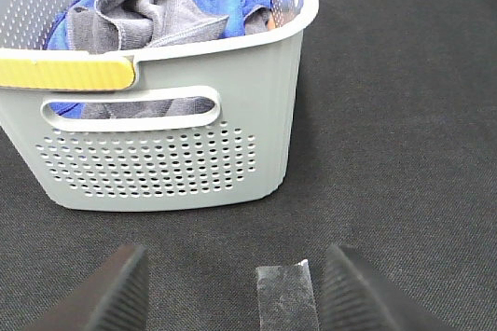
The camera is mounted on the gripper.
Estimate the gripper-frame move that brings the fingertips to the towel at column 149, row 6. [centimetres] Tell me briefly. Answer: You'd move 7.0 cm to the left, 5.3 cm up and 32.2 cm forward.
Hey, is the hand aimed at the grey basket at column 173, row 154 to within about 4 cm? Answer yes or no. Answer: no
Advance the TCP 9.6 cm along its approach direction: would it remain short of the grey basket at column 173, row 154? Answer yes or no. Answer: yes
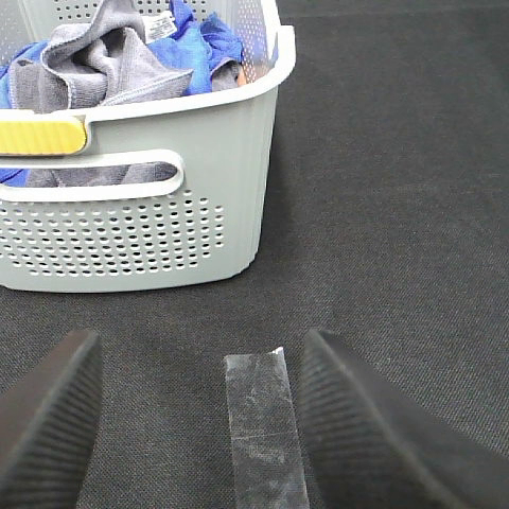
Estimate the gripper-frame move that brings the fingertips to the grey towel at column 103, row 66. [centimetres] Tell me briefly. Answer: You'd move 7.0 cm to the left, 4.8 cm up and 31.7 cm forward.
Hey, is the hand aimed at the grey perforated basket at column 120, row 227 to within about 3 cm? Answer yes or no. Answer: no
Advance the TCP 55 cm along its approach direction: would it remain short of the grey perforated basket at column 120, row 227? Answer yes or no. Answer: no
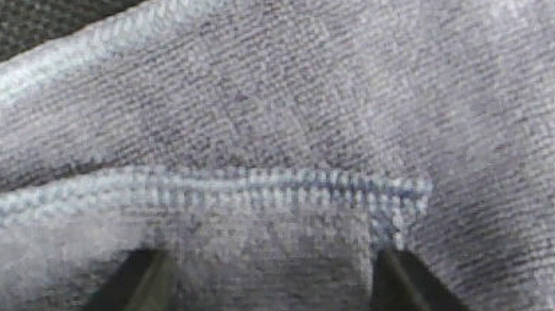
Estimate the gripper-frame move that brings the fingertips to the folded hem at column 247, row 187. [centimetres] Tell me briefly. Answer: You'd move 0.4 cm to the left, 1.7 cm up and 1.0 cm forward.
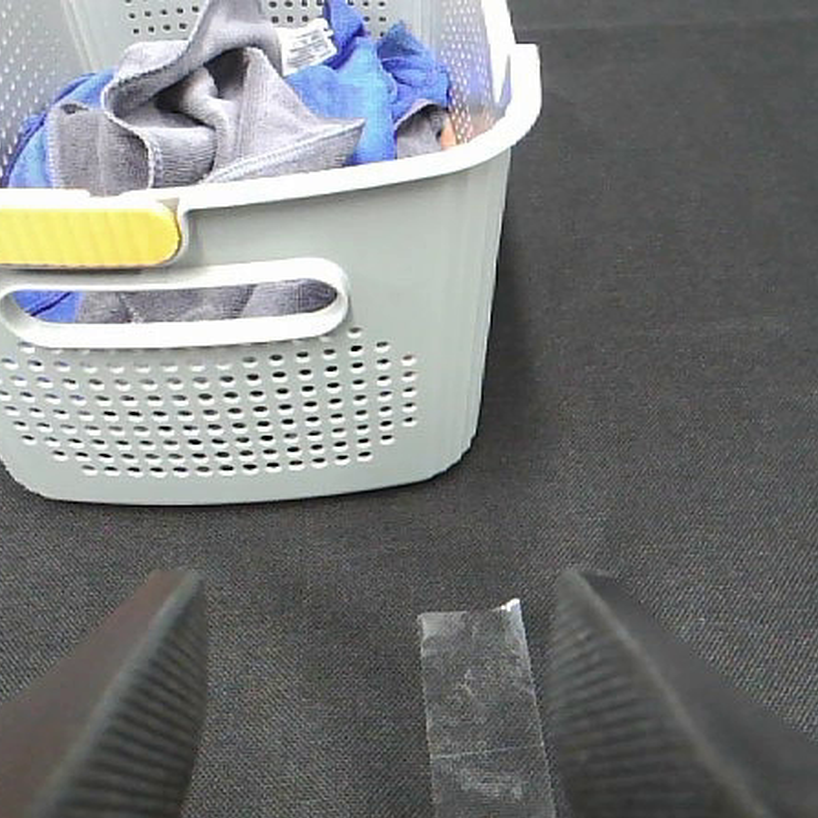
Estimate the gripper-frame move that brings the fingertips to the yellow-padded handle at column 0, row 220. [centimetres] Tell me briefly. Answer: You'd move 11.5 cm to the left, 2.4 cm up and 18.6 cm forward.
